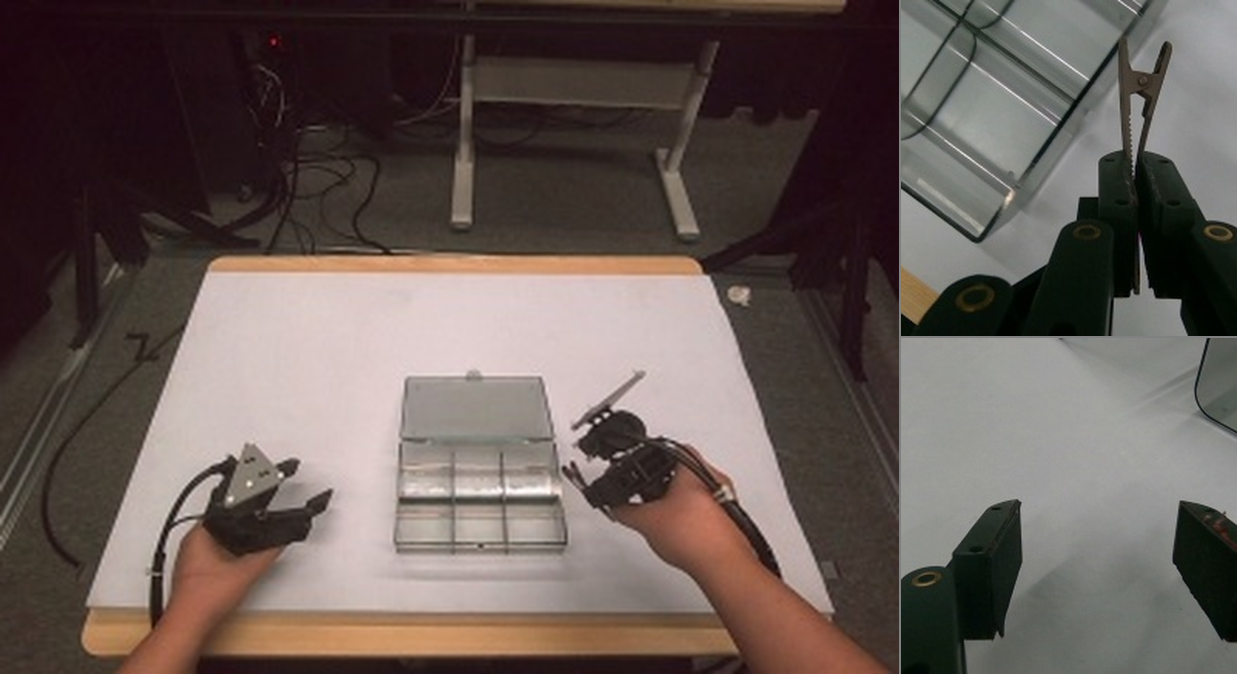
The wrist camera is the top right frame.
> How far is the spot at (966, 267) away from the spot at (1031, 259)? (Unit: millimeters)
Approximately 33 millimeters
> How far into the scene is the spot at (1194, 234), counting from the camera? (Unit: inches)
Approximately 3 inches
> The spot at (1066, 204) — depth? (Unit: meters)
Approximately 0.16 meters
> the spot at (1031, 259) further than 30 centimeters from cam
No
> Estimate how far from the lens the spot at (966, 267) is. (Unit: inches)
Approximately 7 inches
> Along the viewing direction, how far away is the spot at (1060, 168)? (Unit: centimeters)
Approximately 16 centimeters
